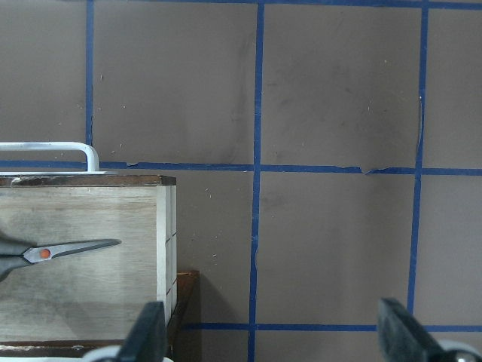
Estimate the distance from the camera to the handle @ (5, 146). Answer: 0.359 m
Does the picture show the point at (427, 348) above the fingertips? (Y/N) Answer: N
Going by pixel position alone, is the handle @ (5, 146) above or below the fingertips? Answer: Above
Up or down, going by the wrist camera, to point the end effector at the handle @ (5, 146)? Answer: Up
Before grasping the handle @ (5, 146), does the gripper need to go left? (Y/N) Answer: Y
